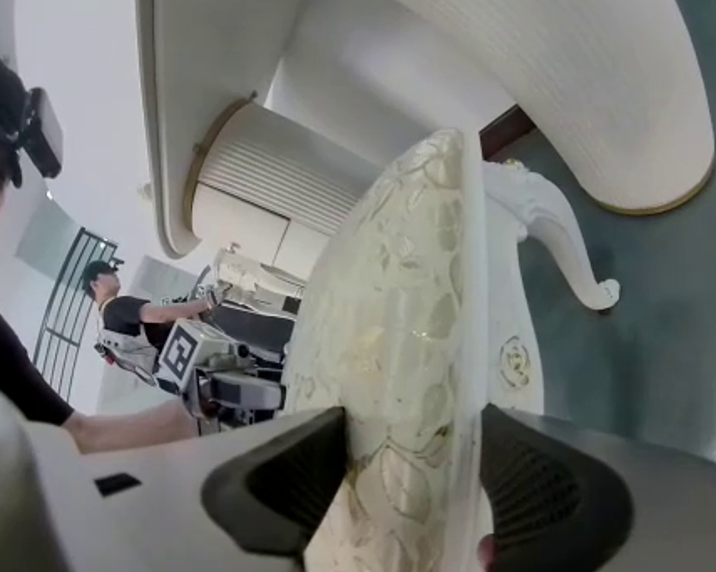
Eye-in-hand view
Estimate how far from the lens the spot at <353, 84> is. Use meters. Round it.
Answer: About 0.63 m.
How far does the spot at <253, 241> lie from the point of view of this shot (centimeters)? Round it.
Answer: About 59 cm.
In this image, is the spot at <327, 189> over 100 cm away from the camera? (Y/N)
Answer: N.
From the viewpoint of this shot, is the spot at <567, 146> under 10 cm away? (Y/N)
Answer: N.
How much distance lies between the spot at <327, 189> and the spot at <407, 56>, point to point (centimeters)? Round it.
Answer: About 42 cm.
